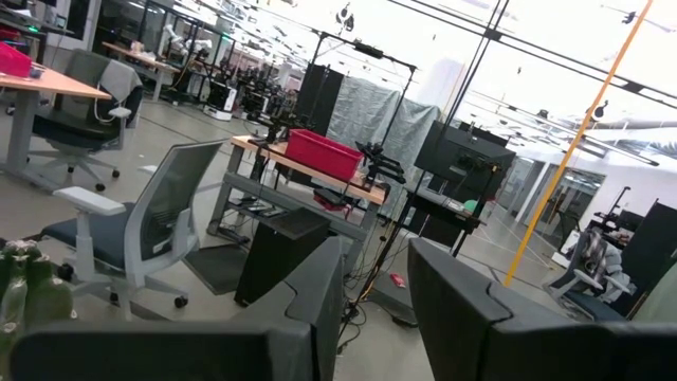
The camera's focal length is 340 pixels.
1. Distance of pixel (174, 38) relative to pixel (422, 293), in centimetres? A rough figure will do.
636 centimetres
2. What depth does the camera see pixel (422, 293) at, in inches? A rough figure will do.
3 inches
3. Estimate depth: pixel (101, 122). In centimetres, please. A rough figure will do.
283 centimetres
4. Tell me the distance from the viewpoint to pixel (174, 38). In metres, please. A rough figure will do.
5.33 metres
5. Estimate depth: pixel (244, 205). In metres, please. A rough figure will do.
2.91 metres
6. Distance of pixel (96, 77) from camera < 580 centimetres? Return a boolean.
true
